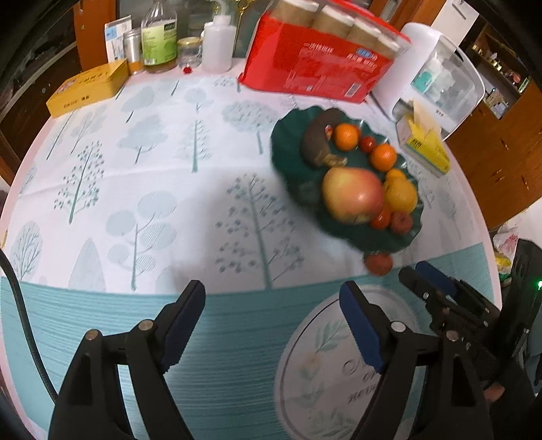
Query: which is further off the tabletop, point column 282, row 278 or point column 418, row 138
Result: point column 418, row 138
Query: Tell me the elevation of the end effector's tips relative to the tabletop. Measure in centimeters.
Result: about 5.7 centimetres
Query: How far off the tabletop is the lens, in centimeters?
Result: about 18.7 centimetres
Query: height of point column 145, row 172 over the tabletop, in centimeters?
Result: about 0.0 centimetres
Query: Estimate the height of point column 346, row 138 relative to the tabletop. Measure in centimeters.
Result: about 3.1 centimetres
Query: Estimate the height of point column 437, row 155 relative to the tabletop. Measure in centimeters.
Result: about 4.5 centimetres
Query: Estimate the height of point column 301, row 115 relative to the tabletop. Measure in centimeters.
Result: about 2.3 centimetres
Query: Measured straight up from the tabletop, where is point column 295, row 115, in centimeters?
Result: about 2.5 centimetres
